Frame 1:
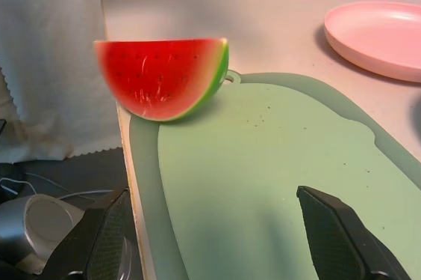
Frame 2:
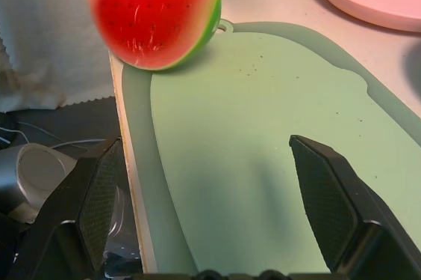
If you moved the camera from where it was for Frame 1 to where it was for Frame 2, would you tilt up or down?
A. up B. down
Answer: B
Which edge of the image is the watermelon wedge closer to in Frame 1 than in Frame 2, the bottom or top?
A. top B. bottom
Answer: B
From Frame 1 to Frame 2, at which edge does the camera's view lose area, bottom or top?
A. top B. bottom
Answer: A
